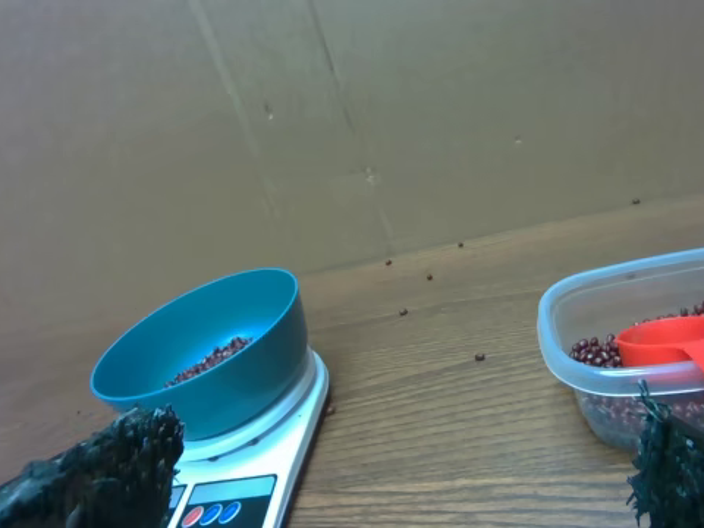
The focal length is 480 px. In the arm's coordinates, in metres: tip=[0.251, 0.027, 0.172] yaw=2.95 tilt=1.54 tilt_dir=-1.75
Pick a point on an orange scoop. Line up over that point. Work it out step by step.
Orange scoop: pixel (693, 342)
Where the gripper would land: below the image
Error right in the image: about 0.121 m
Error up in the image: about 0.140 m
Image right, in the arm's axes = (cos(yaw), sin(yaw)) = (cos(2.95), sin(2.95)) = (-0.982, 0.190)
Image up, in the arm's axes = (-sin(yaw), cos(yaw)) = (-0.190, -0.982)
Move = error right * image right + error up * image up = 0.121 * (-0.982, 0.190) + 0.140 * (-0.190, -0.982) = (-0.145, -0.114) m
Target = tip + move = (0.251, 0.027) + (-0.145, -0.114) = (0.106, -0.087) m
Length of the move = sqrt((-0.145)^2 + (-0.114)^2) = 0.184 m
Lined up before moving (within 0.02 m)? 0.184 >= 0.02, so no
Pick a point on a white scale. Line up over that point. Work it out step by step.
White scale: pixel (239, 467)
Where the gripper would land: below the image
Error right in the image: about -0.178 m
Error up in the image: about 0.166 m
Image right, in the arm's axes = (cos(yaw), sin(yaw)) = (cos(2.95), sin(2.95)) = (-0.982, 0.190)
Image up, in the arm's axes = (-sin(yaw), cos(yaw)) = (-0.190, -0.982)
Move = error right * image right + error up * image up = -0.178 * (-0.982, 0.190) + 0.166 * (-0.190, -0.982) = (0.143, -0.197) m
Target = tip + move = (0.251, 0.027) + (0.143, -0.197) = (0.394, -0.170) m
Length of the move = sqrt(0.143^2 + (-0.197)^2) = 0.243 m
Lined up before moving (within 0.02 m)? 0.243 >= 0.02, so no
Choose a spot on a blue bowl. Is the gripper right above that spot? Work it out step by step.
Blue bowl: pixel (247, 305)
Where the gripper would land: below the image
Error right in the image: about -0.202 m
Error up in the image: about 0.318 m
Image right, in the arm's axes = (cos(yaw), sin(yaw)) = (cos(2.95), sin(2.95)) = (-0.982, 0.190)
Image up, in the arm's axes = (-sin(yaw), cos(yaw)) = (-0.190, -0.982)
Move = error right * image right + error up * image up = -0.202 * (-0.982, 0.190) + 0.318 * (-0.190, -0.982) = (0.138, -0.351) m
Target = tip + move = (0.251, 0.027) + (0.138, -0.351) = (0.389, -0.324) m
Length of the move = sqrt(0.138^2 + (-0.351)^2) = 0.377 m
Lined up (within 0.02 m)? 0.377 >= 0.02, so no
